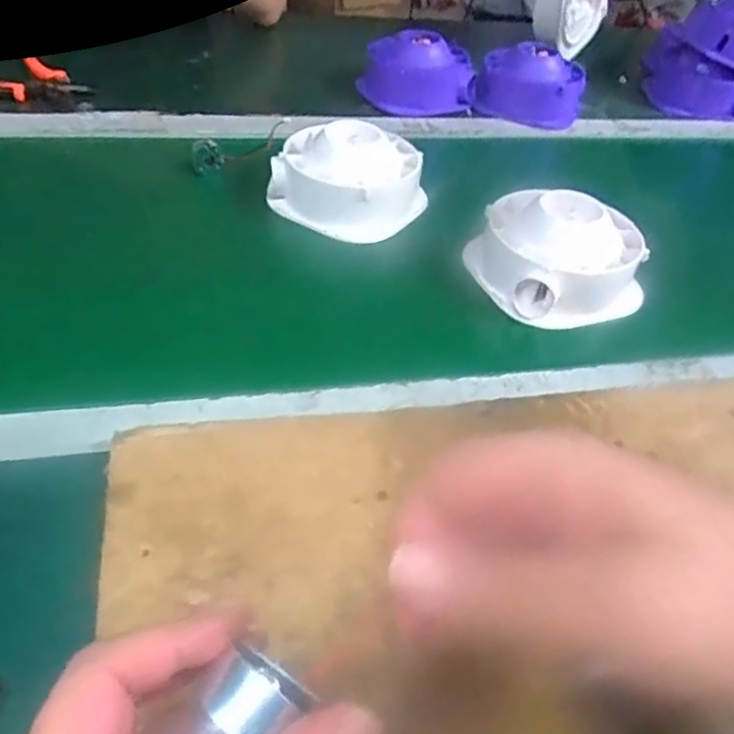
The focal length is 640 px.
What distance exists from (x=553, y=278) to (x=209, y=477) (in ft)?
0.996

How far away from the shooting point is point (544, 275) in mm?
499

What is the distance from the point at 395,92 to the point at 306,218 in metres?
0.286

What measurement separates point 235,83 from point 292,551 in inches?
34.06

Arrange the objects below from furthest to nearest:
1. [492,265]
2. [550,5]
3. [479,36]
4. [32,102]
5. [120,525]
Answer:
1. [479,36]
2. [550,5]
3. [32,102]
4. [492,265]
5. [120,525]

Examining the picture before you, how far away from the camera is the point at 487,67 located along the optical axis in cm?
80.9

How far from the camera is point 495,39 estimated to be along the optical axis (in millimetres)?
1460

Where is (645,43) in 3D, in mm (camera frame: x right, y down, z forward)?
(500, -581, 1149)

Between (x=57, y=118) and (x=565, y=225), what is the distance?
54.9 cm

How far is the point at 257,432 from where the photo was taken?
38.3 centimetres

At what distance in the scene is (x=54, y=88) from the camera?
0.719 m

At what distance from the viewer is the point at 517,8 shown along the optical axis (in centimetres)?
137.5

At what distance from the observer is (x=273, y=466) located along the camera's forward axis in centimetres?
36.6

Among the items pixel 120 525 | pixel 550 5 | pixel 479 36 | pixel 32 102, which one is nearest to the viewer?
pixel 120 525

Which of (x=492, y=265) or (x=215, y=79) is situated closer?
(x=492, y=265)

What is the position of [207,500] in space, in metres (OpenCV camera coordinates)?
(-0.086, 0.072, 0.345)

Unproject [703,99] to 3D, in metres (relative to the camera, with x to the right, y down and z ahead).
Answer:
(0.471, -0.375, 0.895)

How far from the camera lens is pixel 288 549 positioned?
1.088ft

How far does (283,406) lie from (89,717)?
250 mm

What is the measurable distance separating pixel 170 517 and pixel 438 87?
0.653 m

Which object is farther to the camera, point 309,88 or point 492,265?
point 309,88

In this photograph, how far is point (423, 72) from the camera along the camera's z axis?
78.3 cm

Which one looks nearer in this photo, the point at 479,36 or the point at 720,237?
the point at 720,237
